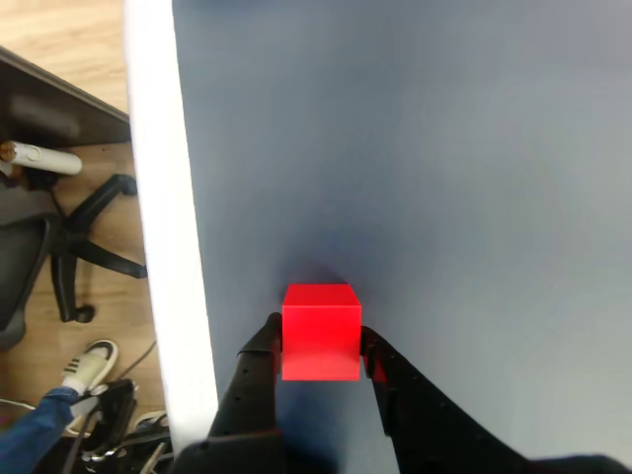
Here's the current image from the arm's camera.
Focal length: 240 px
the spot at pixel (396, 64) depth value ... 14.1 cm
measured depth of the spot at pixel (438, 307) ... 16.6 cm
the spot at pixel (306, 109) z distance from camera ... 14.6 cm
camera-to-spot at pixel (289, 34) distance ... 13.9 cm
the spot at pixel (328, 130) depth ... 14.8 cm
